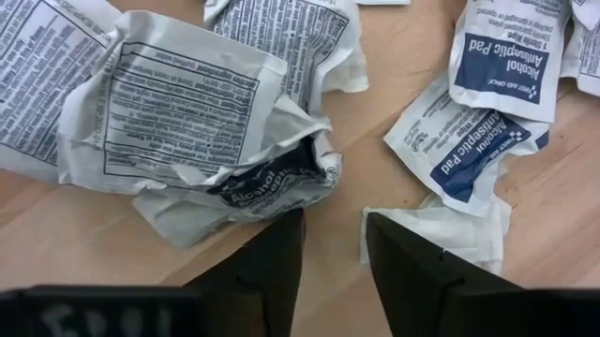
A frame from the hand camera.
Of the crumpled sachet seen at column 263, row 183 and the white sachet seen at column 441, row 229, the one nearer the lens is the crumpled sachet.
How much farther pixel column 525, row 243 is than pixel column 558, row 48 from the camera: twenty-four millimetres.
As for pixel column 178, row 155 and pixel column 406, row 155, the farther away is pixel column 406, row 155.
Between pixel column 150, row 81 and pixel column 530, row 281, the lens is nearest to pixel column 150, row 81.
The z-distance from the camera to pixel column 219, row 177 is eighty-five millimetres.
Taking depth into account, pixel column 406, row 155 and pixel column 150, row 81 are eighty-one millimetres apart.
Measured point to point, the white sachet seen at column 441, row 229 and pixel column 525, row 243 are forty-eight millimetres apart.
